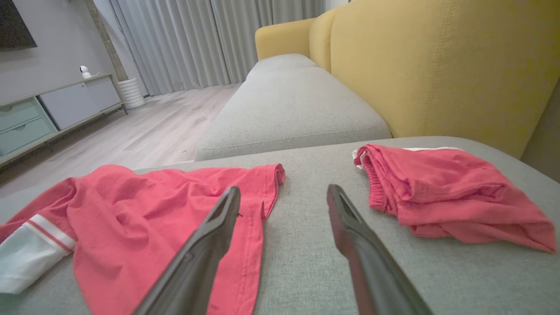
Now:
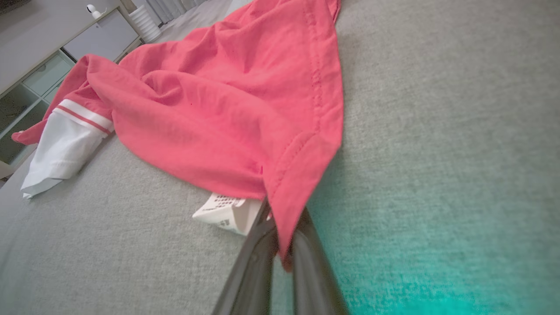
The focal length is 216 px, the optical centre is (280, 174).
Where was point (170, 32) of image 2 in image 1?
[153, 105]
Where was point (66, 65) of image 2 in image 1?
[35, 113]
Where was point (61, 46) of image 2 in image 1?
[37, 94]
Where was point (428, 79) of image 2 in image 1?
[308, 289]
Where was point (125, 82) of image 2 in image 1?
[102, 218]
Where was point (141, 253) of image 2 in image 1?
out of view
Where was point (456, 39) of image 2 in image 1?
[331, 259]
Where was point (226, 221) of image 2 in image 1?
out of view
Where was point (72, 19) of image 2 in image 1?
[61, 72]
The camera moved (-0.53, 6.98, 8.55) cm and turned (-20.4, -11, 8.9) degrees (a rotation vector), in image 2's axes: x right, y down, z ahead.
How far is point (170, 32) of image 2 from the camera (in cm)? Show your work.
Match in image 1: (153, 105)
Lens distortion: small
Without the rotation = (153, 105) rotated by (20.4, 11, -8.9) degrees = (172, 39)
Disparity in y = 39 − 32 = 7 px, too small to triangulate
Depth by eye ≈ 264.8 cm
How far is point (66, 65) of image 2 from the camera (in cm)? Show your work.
Match in image 1: (35, 113)
Lens distortion: too large to triangulate
Depth by eye ≈ 168.1 cm
